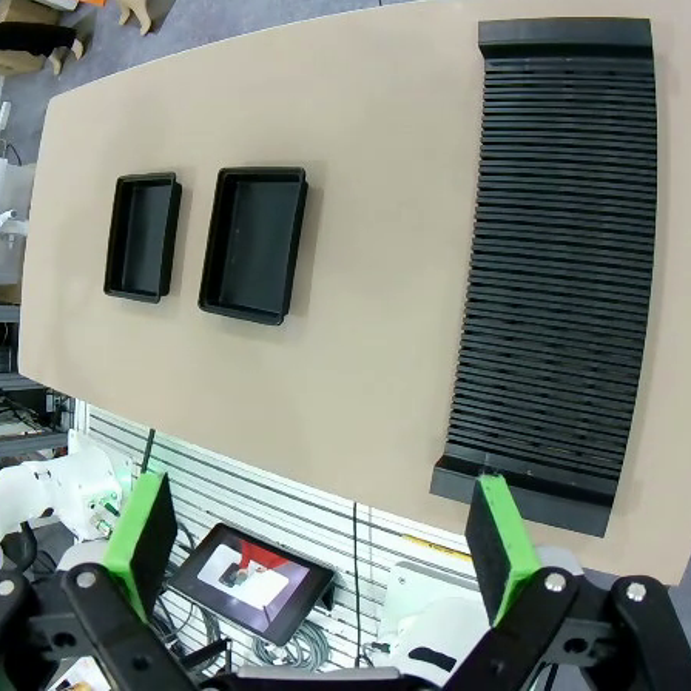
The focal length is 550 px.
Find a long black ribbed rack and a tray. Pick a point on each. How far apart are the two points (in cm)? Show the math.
Long black ribbed rack: pixel (565, 224), depth ≈ 47.1 cm
Tray: pixel (256, 219), depth ≈ 70.1 cm
Difference across the image ≈ 31.2 cm
Depth difference = 70.1 - 47.1 = 23.0 cm
Distance = √(difference across the image² + depth difference²) = √(31.2² + 23.0²) = 38.8 cm
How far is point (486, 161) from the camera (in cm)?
51.2
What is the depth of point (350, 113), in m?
0.621
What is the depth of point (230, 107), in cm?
72.8
